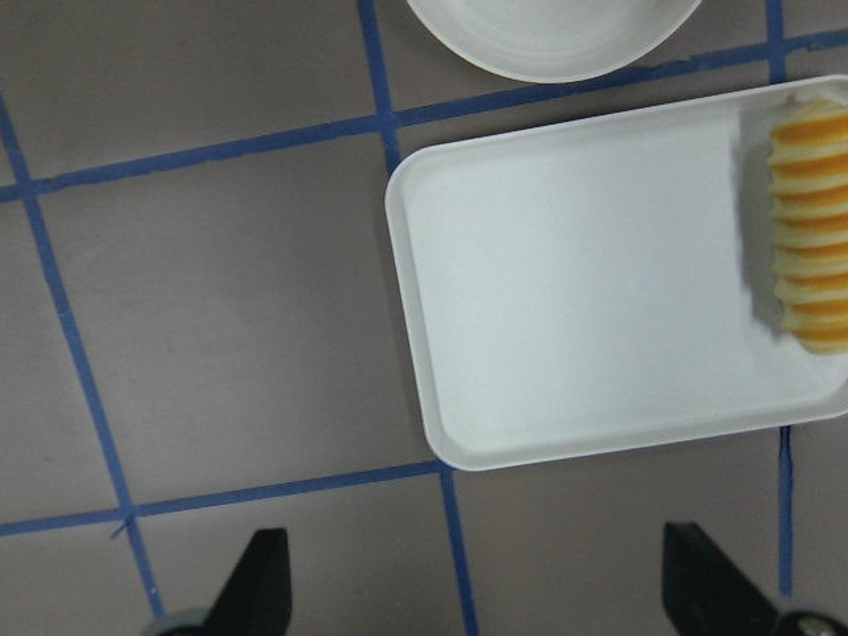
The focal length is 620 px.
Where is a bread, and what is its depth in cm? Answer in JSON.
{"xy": [807, 225], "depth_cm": 36.2}
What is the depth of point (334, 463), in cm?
44.7
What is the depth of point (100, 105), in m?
0.384
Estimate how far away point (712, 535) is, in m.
0.456
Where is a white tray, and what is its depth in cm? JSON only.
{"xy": [570, 293], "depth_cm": 41.0}
